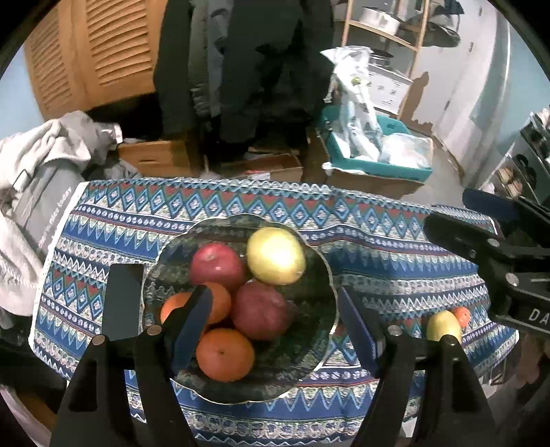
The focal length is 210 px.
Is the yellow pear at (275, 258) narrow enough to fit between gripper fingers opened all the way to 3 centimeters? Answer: No
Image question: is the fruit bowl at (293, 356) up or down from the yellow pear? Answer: Down
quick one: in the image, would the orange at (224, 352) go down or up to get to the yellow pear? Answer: Up
